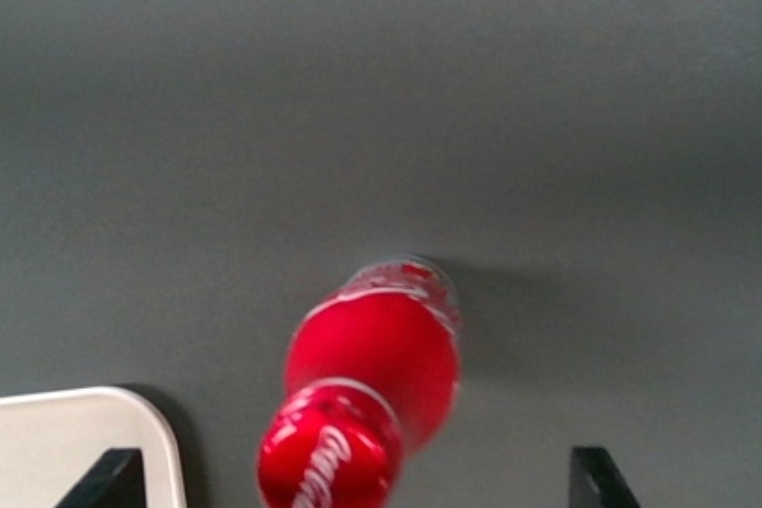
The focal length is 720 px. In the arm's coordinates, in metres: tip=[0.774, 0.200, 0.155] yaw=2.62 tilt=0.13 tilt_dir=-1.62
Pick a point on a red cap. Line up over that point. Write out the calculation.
Red cap: pixel (331, 456)
Where the gripper would land: (349, 461)
Gap right in the image ≈ -0.001 m
Gap up in the image ≈ 0.009 m
Image right, in the arm's axes = (cos(yaw), sin(yaw)) = (cos(2.62), sin(2.62)) = (-0.867, 0.498)
Image up, in the arm's axes = (-sin(yaw), cos(yaw)) = (-0.498, -0.867)
Move = gap right × image right + gap up × image up = -0.001 × (-0.867, 0.498) + 0.009 × (-0.498, -0.867) = (-0.004, -0.008) m
Goal = tip + move = (0.774, 0.200) + (-0.004, -0.008) = (0.770, 0.192) m
Distance to move = √((-0.004)² + (-0.008)²) = 0.009 m
Lined up to begin with (within 0.02 m)? 0.009 < 0.02, so yes
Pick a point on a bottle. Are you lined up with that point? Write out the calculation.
Bottle: pixel (372, 357)
Where the gripper would land: (349, 461)
Gap right in the image ≈ 0.004 m
Gap up in the image ≈ 0.019 m
Image right, in the arm's axes = (cos(yaw), sin(yaw)) = (cos(2.62), sin(2.62)) = (-0.867, 0.498)
Image up, in the arm's axes = (-sin(yaw), cos(yaw)) = (-0.498, -0.867)
Move = gap right × image right + gap up × image up = 0.004 × (-0.867, 0.498) + 0.019 × (-0.498, -0.867) = (-0.013, -0.014) m
Goal = tip + move = (0.774, 0.200) + (-0.013, -0.014) = (0.761, 0.186) m
Distance to move = √((-0.013)² + (-0.014)²) = 0.019 m
Lined up (within 0.02 m)? 0.019 < 0.02, so yes
